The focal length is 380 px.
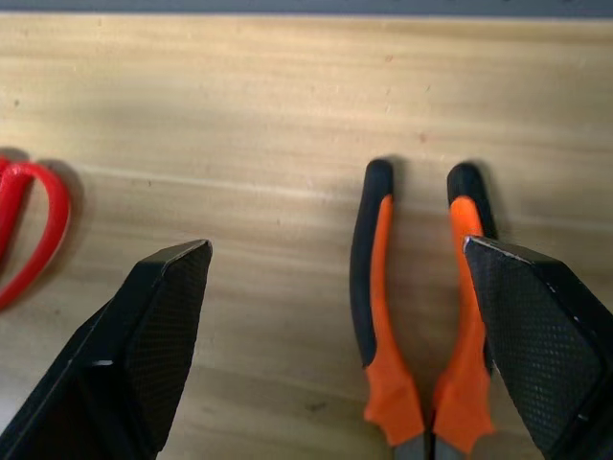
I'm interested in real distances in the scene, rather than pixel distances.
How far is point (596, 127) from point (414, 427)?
0.469 ft

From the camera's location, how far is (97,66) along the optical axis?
22.3 cm

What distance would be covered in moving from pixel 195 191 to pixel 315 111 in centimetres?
7.0

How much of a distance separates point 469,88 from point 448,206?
6.0cm

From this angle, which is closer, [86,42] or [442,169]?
[442,169]

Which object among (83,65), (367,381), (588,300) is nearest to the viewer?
(588,300)

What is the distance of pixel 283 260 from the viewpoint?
16.7 cm

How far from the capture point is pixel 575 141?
15.7 centimetres

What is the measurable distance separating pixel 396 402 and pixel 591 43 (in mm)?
178

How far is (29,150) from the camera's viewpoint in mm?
213

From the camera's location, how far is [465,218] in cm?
14.6

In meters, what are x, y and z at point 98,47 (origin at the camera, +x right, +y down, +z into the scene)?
(-0.122, -0.110, 0.228)

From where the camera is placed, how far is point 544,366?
69 mm

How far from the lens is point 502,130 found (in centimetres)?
16.5

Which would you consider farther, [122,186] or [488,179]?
[122,186]

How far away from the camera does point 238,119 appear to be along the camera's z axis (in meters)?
0.192

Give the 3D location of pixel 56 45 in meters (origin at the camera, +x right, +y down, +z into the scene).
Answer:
(-0.152, -0.115, 0.235)

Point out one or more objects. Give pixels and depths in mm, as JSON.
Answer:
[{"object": "orange-and-black pliers", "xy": [462, 379], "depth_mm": 127}]
